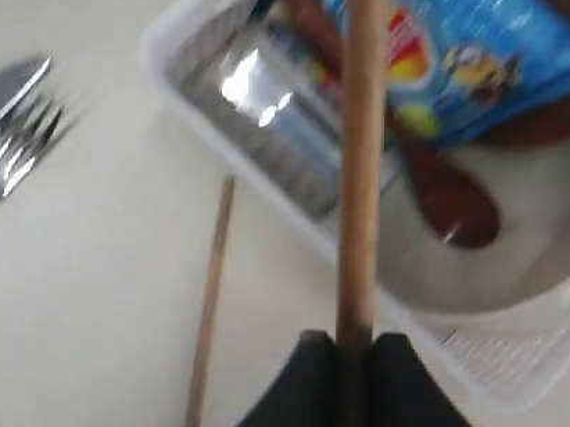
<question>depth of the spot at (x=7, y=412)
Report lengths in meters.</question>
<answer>about 0.326 m</answer>
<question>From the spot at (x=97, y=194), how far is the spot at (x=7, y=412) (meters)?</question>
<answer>about 0.107 m</answer>
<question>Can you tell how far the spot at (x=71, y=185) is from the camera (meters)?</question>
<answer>about 0.333 m</answer>
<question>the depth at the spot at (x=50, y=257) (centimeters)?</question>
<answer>about 33.0 cm</answer>
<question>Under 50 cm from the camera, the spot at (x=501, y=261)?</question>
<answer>yes</answer>
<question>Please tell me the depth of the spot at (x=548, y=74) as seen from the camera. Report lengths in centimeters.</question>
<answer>about 27.2 cm</answer>
